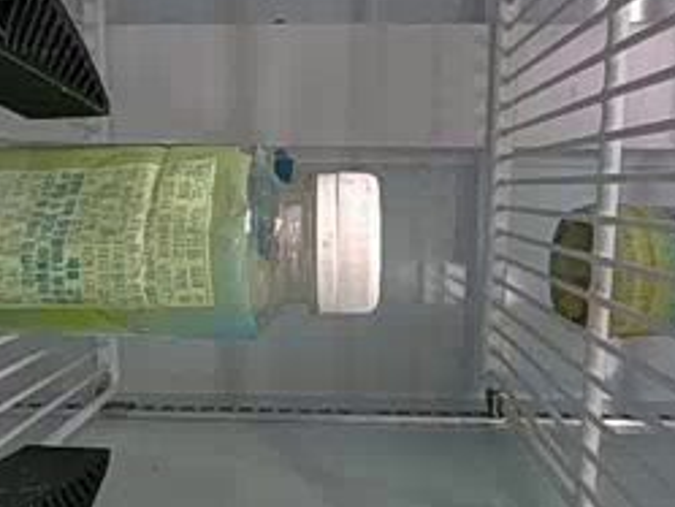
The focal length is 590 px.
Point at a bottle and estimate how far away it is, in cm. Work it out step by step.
Location: (58, 239)
Edge pixels: (105, 147), (105, 332)
Apparent span = 332 - 147 = 185 px
Real span ≈ 5.1 cm
Depth = focal length * real span / apparent span = 590 * 5.1 / 185 = 16.3 cm
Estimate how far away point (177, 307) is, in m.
0.15
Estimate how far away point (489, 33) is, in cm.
40.0
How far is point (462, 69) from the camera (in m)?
0.40
